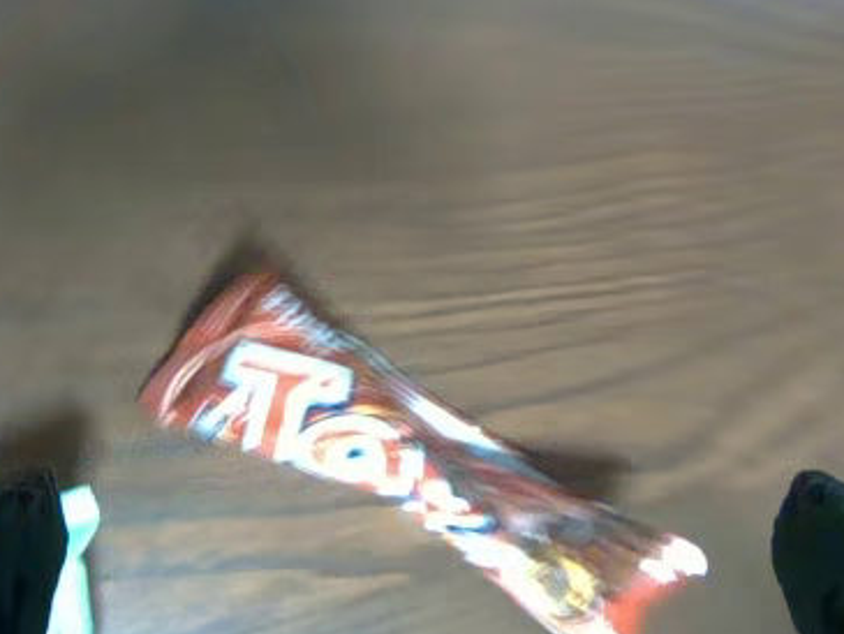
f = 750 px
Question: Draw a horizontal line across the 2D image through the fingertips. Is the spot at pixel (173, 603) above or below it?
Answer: Below.

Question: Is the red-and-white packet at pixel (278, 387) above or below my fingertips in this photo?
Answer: Above.

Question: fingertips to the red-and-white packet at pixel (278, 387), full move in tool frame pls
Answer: 37 millimeters left, 54 millimeters down, 98 millimeters forward.

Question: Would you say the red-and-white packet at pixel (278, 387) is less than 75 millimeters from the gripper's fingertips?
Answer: No.

